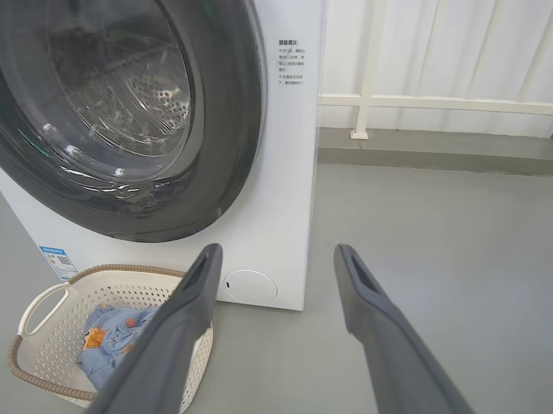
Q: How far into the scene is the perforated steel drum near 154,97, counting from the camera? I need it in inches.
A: 16.1 in
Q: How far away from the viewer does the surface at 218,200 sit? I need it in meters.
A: 0.372 m
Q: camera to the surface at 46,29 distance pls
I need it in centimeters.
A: 35.9 cm
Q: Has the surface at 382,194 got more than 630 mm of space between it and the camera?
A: yes
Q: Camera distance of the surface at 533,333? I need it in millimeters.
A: 536 mm
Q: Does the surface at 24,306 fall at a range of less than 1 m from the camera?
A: yes
